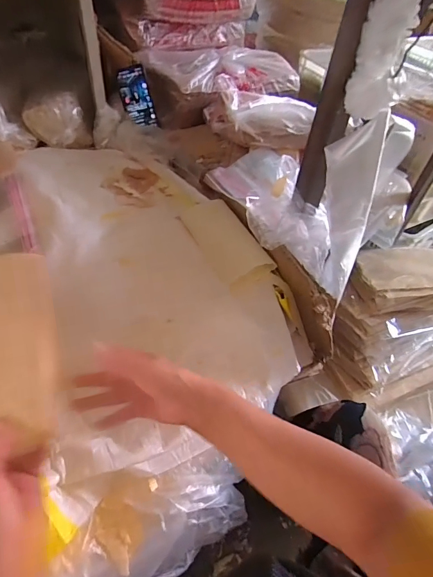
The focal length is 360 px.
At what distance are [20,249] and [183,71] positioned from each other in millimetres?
612

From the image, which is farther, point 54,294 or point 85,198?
point 85,198

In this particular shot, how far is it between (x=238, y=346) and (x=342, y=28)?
1.490ft

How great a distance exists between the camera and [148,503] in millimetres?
441

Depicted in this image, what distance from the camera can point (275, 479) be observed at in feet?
1.100

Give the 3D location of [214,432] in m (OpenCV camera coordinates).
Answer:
(-0.002, 0.142, 0.354)

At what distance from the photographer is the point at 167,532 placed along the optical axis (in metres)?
0.442

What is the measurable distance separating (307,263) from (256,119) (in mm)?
431

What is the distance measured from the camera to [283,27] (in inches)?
59.49

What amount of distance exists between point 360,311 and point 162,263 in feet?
1.458

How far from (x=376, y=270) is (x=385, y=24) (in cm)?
55.2

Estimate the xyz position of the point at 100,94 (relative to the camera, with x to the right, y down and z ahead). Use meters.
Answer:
(-0.274, -0.460, 0.850)

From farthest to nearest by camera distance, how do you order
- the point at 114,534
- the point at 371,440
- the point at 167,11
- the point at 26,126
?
the point at 167,11, the point at 26,126, the point at 371,440, the point at 114,534

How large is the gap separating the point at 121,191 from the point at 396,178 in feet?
2.166

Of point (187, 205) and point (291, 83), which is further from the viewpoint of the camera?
point (291, 83)

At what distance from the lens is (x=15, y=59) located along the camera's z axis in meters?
0.933

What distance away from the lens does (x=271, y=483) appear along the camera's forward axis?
1.112ft

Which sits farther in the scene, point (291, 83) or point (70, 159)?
point (291, 83)

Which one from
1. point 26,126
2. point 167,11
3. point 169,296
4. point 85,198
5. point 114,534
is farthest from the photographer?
point 167,11

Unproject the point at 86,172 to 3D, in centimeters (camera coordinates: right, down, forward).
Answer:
(-30.0, -26.7, 82.9)

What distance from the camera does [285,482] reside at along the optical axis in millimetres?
331

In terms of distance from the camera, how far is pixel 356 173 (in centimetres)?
47.6

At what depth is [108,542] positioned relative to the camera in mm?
418
